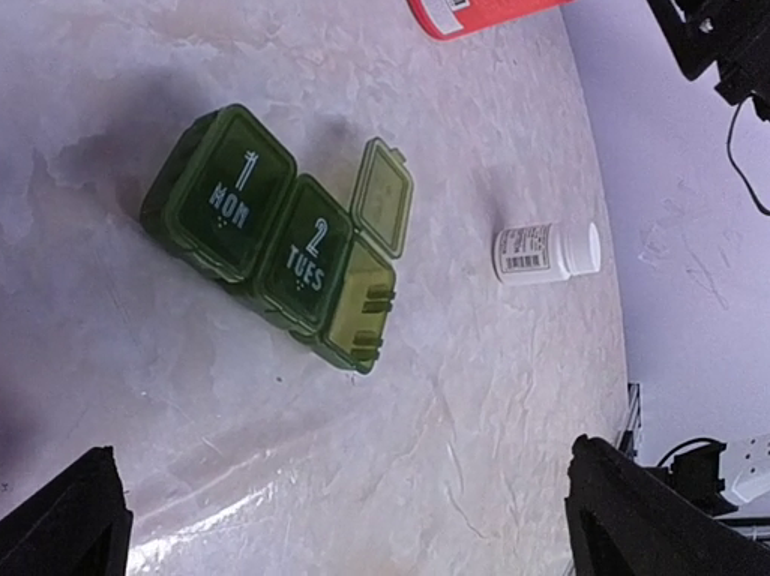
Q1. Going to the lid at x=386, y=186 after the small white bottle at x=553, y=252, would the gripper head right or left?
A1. left

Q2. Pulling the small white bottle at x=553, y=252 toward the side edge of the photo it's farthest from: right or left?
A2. left

